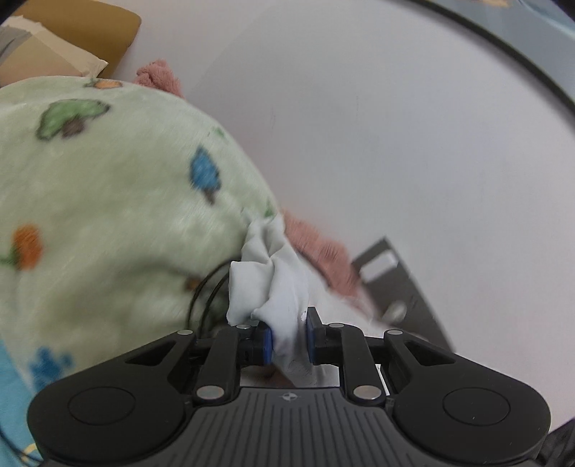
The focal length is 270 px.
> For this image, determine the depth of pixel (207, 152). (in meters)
about 0.274 m
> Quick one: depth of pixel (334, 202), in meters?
about 0.512 m
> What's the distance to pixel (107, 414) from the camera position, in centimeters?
about 4.3 cm
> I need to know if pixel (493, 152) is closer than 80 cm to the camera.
yes
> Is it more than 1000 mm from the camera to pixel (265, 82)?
no
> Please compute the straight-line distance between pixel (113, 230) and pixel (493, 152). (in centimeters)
about 53.7 cm
